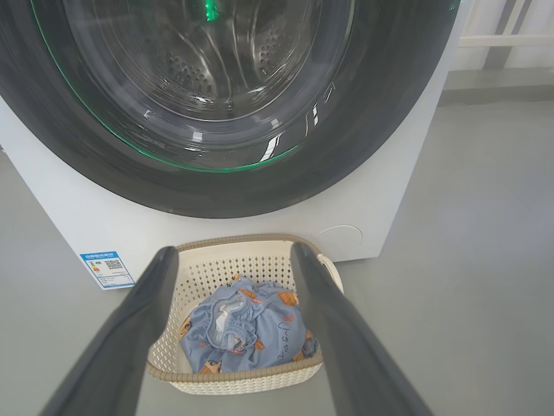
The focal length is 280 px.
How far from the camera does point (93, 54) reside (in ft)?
0.951

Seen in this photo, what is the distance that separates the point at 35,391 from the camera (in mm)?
411

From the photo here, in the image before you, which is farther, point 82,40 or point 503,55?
point 503,55

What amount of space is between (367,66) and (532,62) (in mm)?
1624

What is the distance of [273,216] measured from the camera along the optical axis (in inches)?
18.86

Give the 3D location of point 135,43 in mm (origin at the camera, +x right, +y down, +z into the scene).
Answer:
(-168, -198, 321)

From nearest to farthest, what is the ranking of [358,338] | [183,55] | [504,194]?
[358,338], [183,55], [504,194]

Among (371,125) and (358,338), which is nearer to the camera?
(358,338)

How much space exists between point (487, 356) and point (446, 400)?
0.111 meters

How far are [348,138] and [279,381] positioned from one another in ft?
1.031

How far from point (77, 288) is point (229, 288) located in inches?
13.07

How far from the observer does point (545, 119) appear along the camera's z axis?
1139 millimetres

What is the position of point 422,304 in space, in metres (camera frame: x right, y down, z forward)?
(0.260, 0.175, 0.554)

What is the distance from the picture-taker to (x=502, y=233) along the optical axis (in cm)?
69.5

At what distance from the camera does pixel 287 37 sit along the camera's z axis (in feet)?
1.154

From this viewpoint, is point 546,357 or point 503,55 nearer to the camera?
point 546,357

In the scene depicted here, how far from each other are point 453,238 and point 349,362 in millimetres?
713

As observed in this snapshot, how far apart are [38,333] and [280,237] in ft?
1.573

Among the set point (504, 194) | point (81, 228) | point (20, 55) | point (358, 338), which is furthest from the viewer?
point (504, 194)

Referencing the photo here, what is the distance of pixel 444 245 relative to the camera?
0.664 m

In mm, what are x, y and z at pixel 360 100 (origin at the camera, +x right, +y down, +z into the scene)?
(94, -122, 337)

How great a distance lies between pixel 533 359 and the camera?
0.486m

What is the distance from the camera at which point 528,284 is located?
1.942 ft
